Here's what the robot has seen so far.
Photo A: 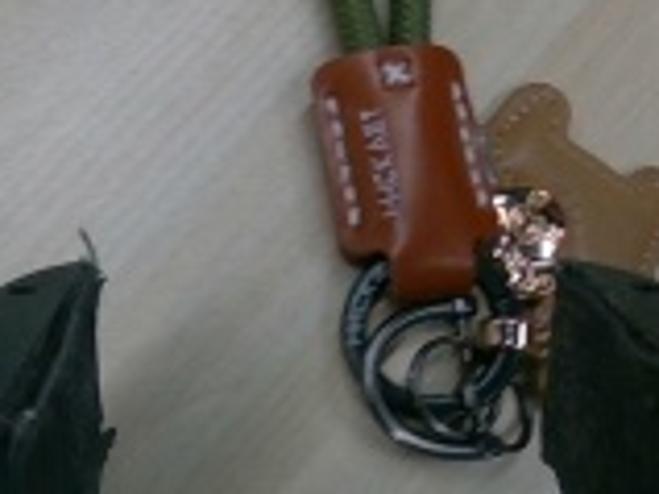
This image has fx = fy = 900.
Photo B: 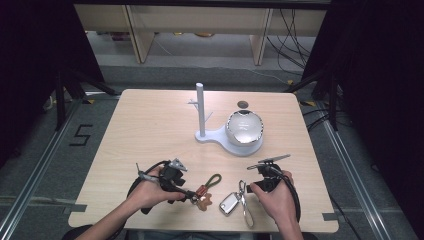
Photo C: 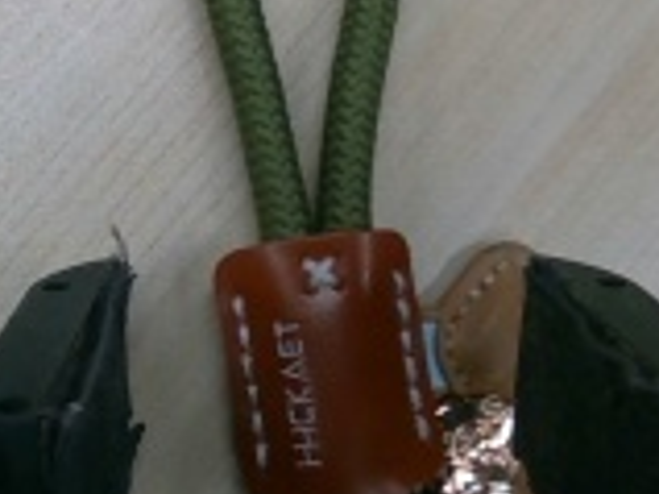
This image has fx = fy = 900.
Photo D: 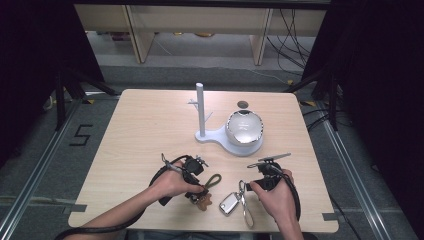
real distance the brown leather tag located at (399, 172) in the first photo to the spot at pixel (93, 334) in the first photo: 6.1 cm.
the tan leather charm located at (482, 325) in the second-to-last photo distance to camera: 12.7 cm.
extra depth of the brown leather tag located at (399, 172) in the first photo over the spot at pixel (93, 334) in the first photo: 4.5 cm.
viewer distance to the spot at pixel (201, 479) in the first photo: 13.1 cm.
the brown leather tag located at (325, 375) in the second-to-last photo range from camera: 11.2 cm.
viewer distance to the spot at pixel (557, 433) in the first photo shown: 9.9 cm.
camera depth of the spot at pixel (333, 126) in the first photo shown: 14.4 cm.
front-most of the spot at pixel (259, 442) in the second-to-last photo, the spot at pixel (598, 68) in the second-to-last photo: The spot at pixel (259, 442) in the second-to-last photo.
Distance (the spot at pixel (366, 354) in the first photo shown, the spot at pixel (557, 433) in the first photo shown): 4.4 cm.
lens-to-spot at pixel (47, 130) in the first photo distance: 13.7 cm.
